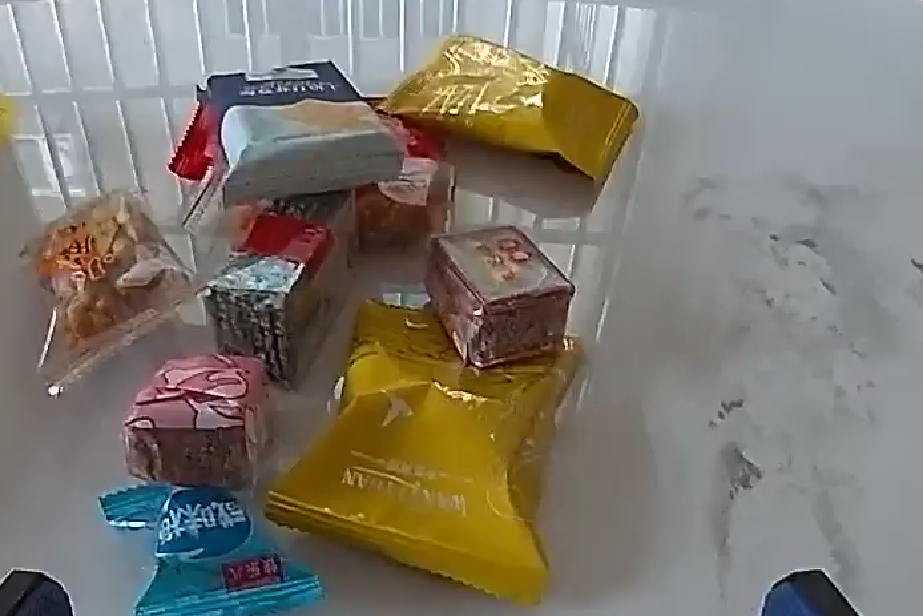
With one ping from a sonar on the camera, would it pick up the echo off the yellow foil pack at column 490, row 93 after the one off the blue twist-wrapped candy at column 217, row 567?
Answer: yes
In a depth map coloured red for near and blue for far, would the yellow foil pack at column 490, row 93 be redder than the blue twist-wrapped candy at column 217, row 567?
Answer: no
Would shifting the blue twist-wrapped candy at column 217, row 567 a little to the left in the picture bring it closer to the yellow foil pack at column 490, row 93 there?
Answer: no
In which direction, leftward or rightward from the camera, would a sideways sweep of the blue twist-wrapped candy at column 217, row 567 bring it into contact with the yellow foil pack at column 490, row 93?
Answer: rightward
